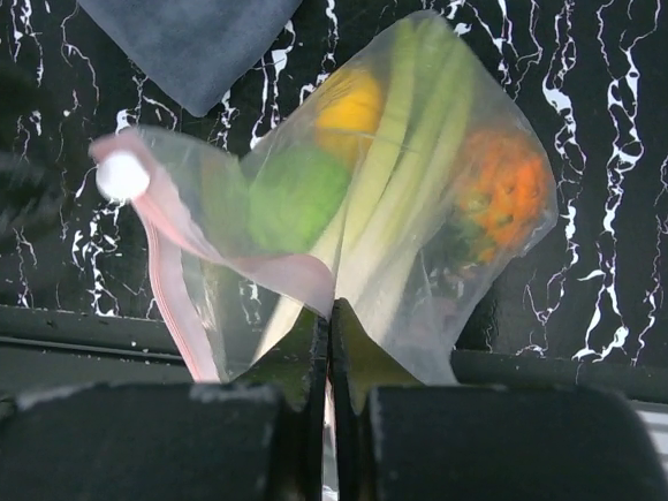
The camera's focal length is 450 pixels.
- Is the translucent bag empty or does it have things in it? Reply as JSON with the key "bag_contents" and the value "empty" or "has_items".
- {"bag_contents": "has_items"}
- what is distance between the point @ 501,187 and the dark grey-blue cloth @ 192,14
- Approximately 29.2 cm
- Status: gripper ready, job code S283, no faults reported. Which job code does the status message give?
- S283
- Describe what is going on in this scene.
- A two-fingered gripper is at a translucent bag with a pink zip-style edge, lying on a black surface with white marble-like veins. Inside the bag are long pale green stalks and rounded yellow, green and orange items that look like produce. A grey-blue cloth lies nearby.
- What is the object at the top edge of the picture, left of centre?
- It is a grey-blue piece of cloth, with one corner pointing down into view.
